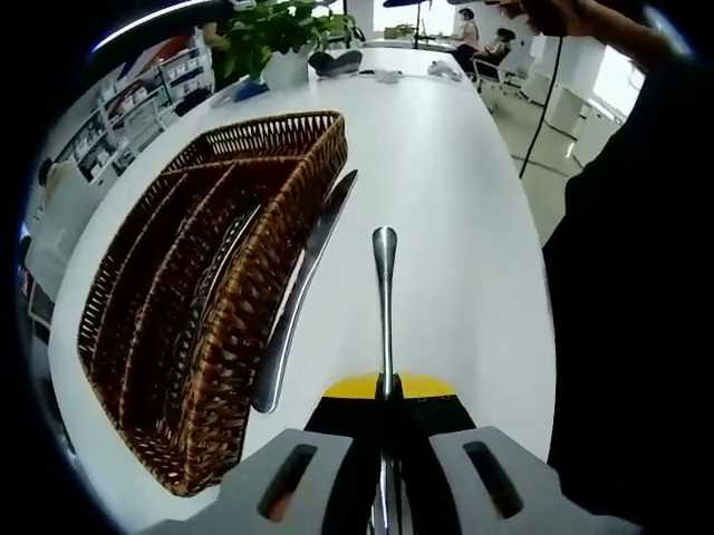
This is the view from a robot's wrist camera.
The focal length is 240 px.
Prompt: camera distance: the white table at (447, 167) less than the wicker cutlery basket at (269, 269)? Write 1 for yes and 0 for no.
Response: 0

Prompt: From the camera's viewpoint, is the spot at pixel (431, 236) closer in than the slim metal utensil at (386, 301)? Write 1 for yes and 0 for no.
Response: 0

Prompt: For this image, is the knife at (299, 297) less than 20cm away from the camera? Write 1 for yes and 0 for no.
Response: 1

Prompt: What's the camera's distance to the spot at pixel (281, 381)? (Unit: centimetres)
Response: Roughly 12.8cm.

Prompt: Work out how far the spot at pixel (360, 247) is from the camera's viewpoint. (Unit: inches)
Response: Roughly 7.0in.

